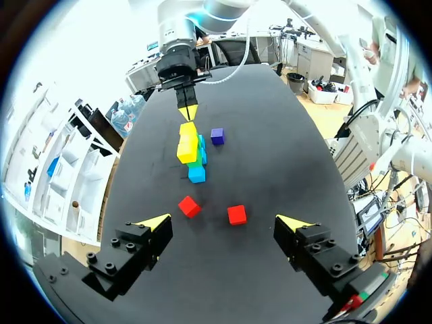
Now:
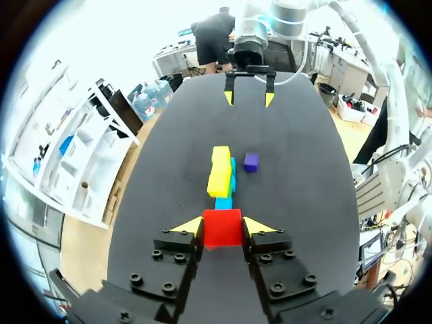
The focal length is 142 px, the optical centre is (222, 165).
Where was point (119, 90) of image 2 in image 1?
[97, 109]
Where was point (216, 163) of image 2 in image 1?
[183, 134]
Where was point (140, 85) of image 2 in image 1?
[116, 102]
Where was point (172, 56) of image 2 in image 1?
[144, 70]
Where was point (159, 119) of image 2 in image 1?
[136, 123]
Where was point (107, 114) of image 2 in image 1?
[89, 133]
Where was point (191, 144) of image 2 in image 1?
[165, 135]
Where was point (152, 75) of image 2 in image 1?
[127, 92]
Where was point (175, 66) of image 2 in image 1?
[147, 80]
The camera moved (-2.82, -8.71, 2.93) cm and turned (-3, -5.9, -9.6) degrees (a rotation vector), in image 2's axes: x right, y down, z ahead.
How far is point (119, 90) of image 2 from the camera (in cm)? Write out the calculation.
Same point in image 1: (97, 109)
Lens distortion: too large to triangulate
Estimated depth ≈ 129.2 cm
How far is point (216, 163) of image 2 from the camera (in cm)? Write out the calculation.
Same point in image 1: (183, 134)
Lens distortion: small
With the camera's turn undone = (183, 134) rotated by (3, 5.9, 9.6) degrees = (204, 122)
Shift in y = 122 − 163 = -41 px
Pixels from centre = 122 − 165 = -43 px
Depth = (focal length × move down − pixels from centre × move ahead) / shift = (142 × (-8.71) − (-43) × 2.93) / (-41) = (-1236.82 − (-125.99)) / (-41) = -1110.83 / (-41) = 27.1 cm
